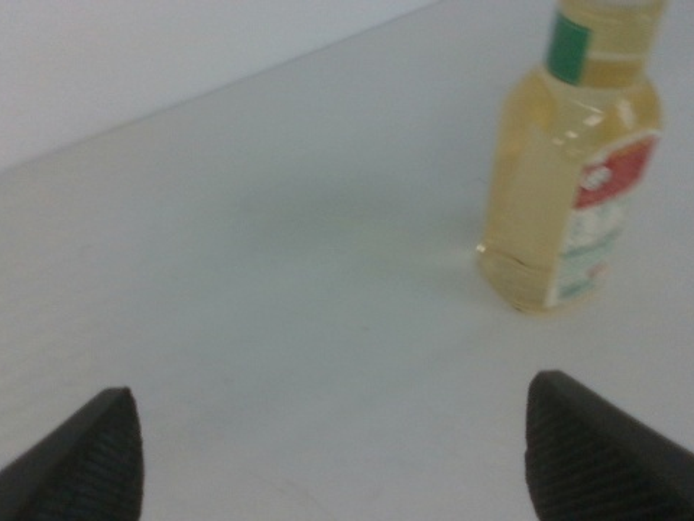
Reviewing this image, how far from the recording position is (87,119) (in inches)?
19.99

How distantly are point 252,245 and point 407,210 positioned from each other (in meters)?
0.111

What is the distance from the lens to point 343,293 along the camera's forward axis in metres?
0.412

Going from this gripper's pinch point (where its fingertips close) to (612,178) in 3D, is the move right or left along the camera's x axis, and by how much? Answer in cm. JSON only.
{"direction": "right", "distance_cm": 11.8}

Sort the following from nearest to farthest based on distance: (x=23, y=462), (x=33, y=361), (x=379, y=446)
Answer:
(x=23, y=462) → (x=379, y=446) → (x=33, y=361)

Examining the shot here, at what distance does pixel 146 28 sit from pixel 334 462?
343mm

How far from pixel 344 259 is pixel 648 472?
1.149 ft

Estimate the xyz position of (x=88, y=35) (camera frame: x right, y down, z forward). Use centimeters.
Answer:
(-18.5, -16.1, 46.4)

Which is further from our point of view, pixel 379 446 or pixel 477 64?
pixel 477 64

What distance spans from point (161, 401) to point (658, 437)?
0.313m

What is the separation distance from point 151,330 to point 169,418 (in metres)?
0.066

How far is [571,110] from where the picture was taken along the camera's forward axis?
0.931 feet

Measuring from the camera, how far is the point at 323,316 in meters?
0.400

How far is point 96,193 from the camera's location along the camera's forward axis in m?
0.491

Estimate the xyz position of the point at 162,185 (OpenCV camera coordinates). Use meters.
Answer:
(-0.140, -0.057, 0.494)

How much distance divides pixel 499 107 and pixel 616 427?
0.471m

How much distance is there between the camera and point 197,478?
0.332 meters

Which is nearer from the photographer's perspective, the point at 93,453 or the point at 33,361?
the point at 93,453

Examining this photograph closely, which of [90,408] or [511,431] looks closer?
[90,408]

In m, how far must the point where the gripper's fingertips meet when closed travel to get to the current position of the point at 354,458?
0.225

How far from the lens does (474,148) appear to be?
1.654 ft

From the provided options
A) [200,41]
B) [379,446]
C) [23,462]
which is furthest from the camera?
[200,41]

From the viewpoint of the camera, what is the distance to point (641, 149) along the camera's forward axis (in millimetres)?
289

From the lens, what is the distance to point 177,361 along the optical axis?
15.12 inches

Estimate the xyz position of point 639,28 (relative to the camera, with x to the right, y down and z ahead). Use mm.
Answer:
(113, -89, 259)

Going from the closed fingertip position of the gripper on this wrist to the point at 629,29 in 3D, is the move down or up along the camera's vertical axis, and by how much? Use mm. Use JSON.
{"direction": "up", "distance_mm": 120}

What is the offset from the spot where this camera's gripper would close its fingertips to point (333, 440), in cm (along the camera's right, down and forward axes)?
(-0.6, 6.3, 22.2)
